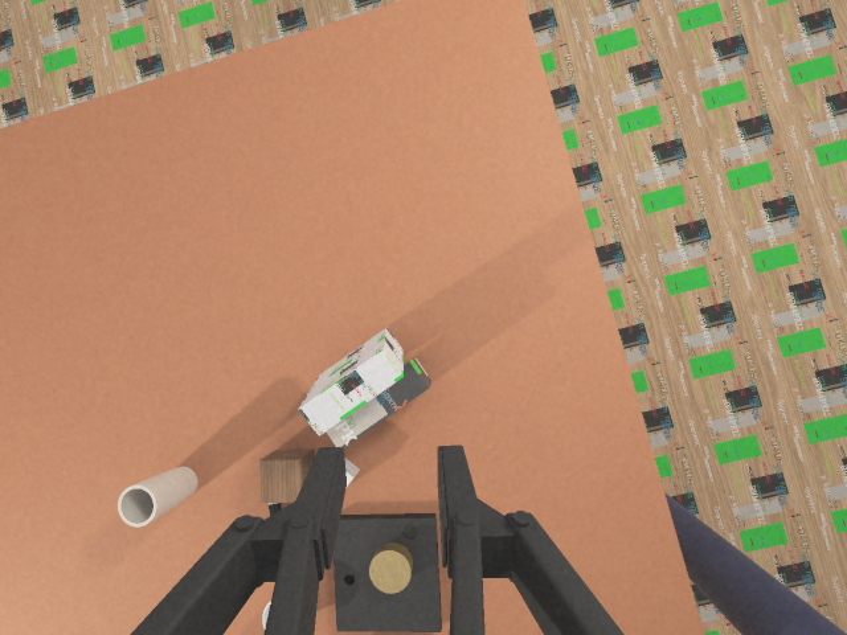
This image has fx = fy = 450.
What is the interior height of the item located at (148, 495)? 3.1 inches
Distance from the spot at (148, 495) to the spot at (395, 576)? 11.9 inches
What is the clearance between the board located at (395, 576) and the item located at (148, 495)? 7.0 inches
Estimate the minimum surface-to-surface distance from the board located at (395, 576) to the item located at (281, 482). 1.6 inches
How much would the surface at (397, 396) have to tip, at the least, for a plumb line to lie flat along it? 90°
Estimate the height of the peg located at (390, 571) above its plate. 0.8 inches
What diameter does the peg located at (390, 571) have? 1.9 inches
